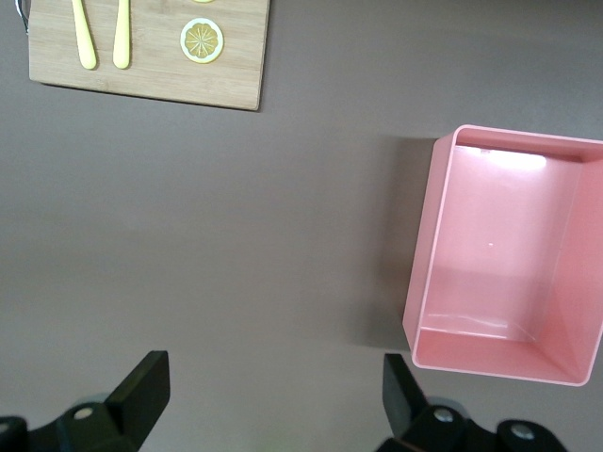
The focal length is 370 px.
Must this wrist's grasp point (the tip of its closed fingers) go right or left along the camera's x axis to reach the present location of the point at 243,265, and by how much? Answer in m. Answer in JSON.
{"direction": "left", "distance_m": 0.084}

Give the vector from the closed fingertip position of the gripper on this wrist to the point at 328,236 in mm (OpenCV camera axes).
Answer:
(48, -45, 398)

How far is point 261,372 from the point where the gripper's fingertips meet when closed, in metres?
0.48

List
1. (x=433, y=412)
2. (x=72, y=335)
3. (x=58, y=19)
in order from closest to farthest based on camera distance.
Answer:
(x=433, y=412)
(x=58, y=19)
(x=72, y=335)

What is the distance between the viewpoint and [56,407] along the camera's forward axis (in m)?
0.63

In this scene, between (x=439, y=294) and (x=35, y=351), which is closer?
(x=439, y=294)

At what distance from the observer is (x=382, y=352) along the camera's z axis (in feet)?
1.95

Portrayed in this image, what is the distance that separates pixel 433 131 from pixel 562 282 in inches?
11.78

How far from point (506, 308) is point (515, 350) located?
6.4 cm

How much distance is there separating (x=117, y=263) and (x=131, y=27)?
348 millimetres

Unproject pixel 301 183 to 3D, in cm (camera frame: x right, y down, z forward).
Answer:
(-0.4, -6.6, 54.8)

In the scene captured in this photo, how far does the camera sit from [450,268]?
0.56 m

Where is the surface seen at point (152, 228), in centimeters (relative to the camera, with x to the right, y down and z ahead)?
(-23.6, 0.1, 56.7)

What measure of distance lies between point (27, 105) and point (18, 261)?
0.24 metres

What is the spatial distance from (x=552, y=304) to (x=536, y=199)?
167 millimetres

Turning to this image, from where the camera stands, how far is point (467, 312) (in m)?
0.58

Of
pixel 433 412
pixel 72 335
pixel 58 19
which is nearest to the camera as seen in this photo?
pixel 433 412

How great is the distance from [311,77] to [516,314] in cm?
48.5

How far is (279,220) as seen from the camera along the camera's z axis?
559 mm

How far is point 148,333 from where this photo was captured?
599 millimetres

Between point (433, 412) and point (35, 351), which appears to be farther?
point (35, 351)

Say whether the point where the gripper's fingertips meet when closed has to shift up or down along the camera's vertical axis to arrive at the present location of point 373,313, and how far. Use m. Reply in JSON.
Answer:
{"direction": "down", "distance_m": 0.077}

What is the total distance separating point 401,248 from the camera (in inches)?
22.10

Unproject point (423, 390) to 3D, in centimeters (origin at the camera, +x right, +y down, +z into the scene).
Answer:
(19.9, 27.1, 60.2)

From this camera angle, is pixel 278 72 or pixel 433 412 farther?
pixel 278 72

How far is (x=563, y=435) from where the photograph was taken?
0.61m

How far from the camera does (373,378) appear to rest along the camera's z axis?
1.976 ft
